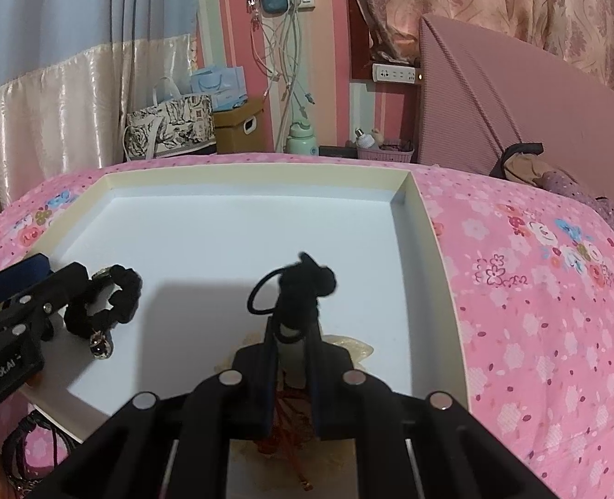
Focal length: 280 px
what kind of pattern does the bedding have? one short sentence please it's pink with a floral print.
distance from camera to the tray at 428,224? Approximately 17.1 centimeters
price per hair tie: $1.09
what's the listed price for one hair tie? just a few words $1.09 per hair tie
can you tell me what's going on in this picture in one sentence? a black gripper is holding a small black item over a shallow white box on a bed, with curtains, bags and a striped wall behind it.
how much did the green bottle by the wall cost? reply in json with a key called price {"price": "can't tell from the photo"}
